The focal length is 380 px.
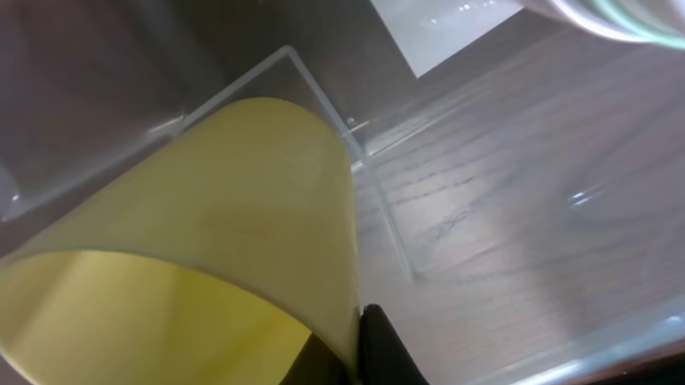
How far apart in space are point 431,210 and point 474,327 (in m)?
0.099

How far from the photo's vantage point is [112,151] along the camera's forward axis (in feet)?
0.661

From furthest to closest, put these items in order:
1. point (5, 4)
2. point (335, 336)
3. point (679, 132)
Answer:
1. point (679, 132)
2. point (5, 4)
3. point (335, 336)

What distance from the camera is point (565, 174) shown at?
205mm

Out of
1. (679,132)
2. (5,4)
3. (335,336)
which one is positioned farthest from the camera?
(679,132)

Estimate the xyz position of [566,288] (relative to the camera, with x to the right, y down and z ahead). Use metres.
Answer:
(0.144, 0.062, 0.240)

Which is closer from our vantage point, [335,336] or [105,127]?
[335,336]

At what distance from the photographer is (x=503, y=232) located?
0.728 ft

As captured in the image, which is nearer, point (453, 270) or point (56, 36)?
point (56, 36)

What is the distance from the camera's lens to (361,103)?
188mm

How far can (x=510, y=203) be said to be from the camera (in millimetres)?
213

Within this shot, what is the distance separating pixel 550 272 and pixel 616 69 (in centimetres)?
12.3

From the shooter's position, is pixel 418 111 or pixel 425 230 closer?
pixel 418 111

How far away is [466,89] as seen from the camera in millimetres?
185

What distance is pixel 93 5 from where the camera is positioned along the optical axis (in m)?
0.170

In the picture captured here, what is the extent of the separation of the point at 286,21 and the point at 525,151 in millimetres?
137

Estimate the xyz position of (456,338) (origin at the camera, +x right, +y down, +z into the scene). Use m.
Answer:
(0.079, 0.101, 0.261)

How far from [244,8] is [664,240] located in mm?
267

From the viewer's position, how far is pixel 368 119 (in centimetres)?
19.2

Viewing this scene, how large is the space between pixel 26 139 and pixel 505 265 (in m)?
0.279

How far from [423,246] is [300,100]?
11.1 cm

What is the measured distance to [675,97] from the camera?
0.185m

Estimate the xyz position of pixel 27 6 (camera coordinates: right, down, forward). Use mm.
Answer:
(-142, -84, 171)
